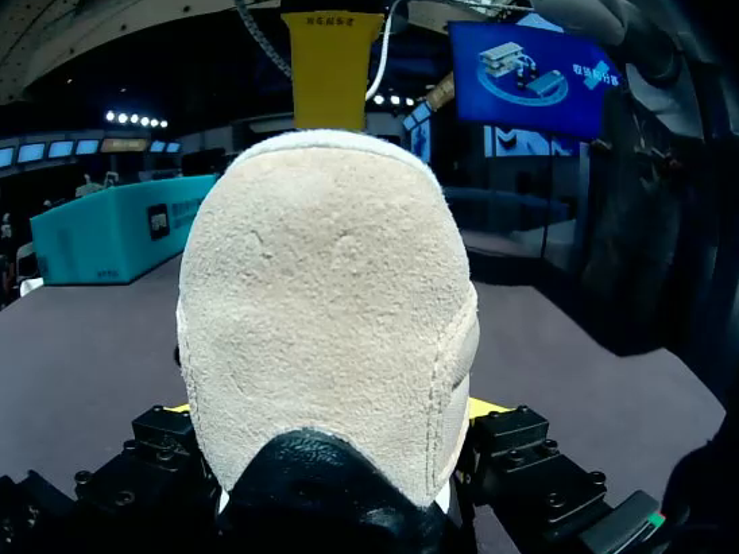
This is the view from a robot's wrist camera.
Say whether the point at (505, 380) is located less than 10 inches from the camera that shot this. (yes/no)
yes
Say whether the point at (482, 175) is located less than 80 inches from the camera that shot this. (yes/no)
no
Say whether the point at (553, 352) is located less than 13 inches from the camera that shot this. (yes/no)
yes
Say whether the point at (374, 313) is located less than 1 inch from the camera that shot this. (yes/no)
no
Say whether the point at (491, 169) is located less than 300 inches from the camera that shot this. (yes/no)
yes
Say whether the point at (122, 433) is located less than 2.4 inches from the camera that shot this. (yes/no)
no
